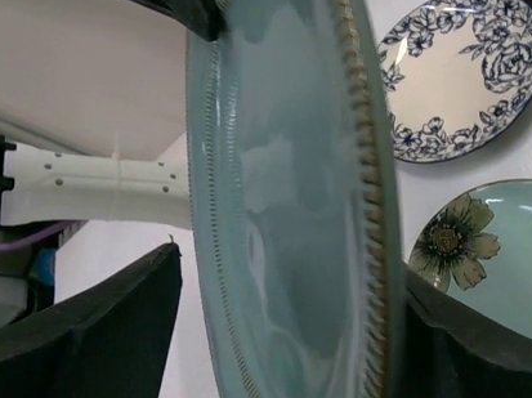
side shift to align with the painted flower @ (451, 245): Right by 16.1cm.
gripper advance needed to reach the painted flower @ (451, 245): 19.8cm.
